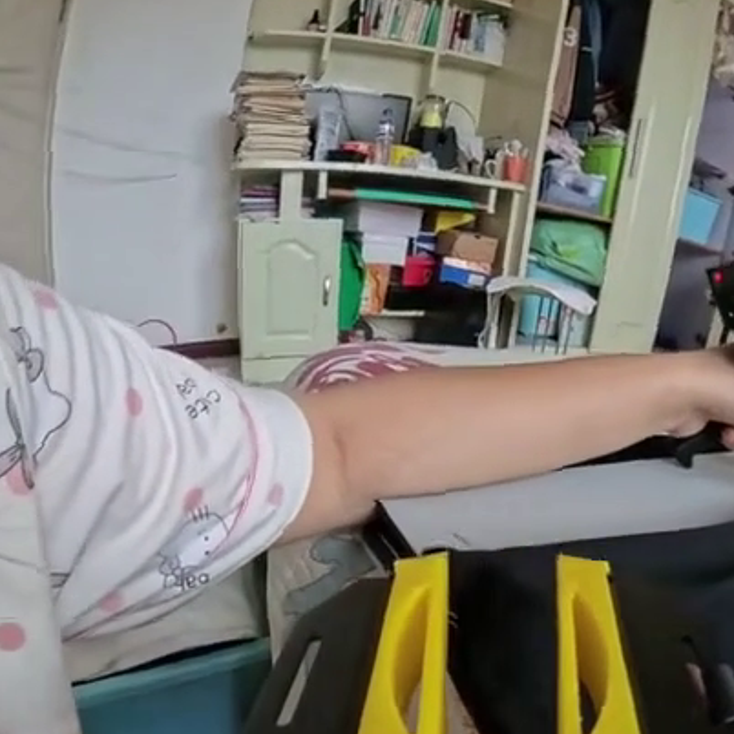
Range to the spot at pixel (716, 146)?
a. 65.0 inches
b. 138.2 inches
b
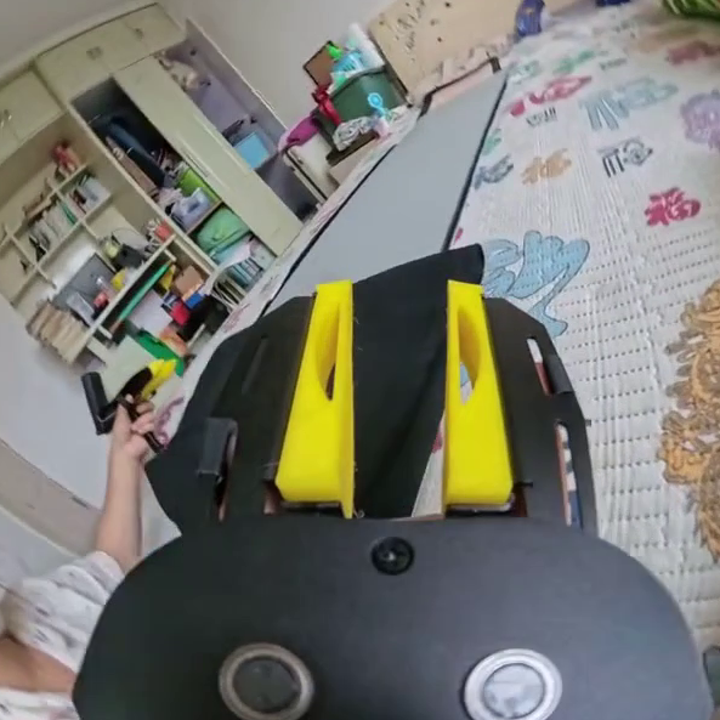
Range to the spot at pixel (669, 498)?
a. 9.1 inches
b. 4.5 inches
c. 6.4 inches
c
